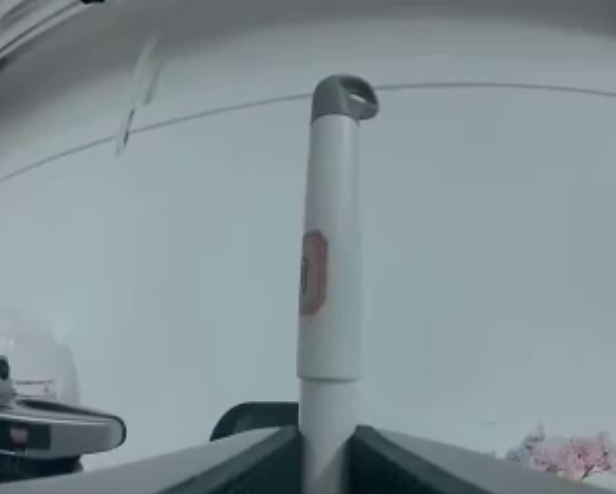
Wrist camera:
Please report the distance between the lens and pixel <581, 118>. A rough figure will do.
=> Approx. 0.88 m
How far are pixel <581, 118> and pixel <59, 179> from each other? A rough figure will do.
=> Approx. 2.11 m
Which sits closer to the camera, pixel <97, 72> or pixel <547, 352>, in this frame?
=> Pixel <547, 352>
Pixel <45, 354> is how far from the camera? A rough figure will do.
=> Approx. 0.85 m
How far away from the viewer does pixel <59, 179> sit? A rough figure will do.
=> Approx. 1.26 m
